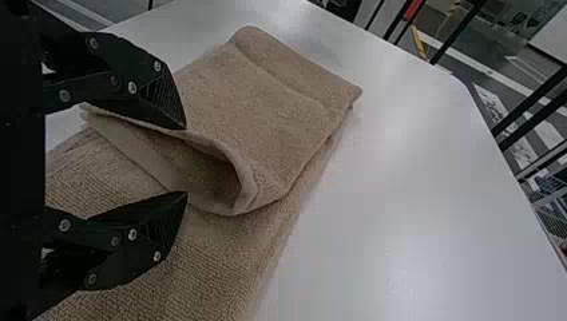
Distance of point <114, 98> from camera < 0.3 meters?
Yes
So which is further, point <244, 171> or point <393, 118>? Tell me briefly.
Point <393, 118> is the more distant one.
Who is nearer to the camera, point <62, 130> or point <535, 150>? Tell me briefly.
Point <62, 130> is the nearer one.
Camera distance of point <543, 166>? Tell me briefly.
It's roughly 1.431 meters from the lens.
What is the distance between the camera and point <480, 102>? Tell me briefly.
Depth: 3.325 meters.
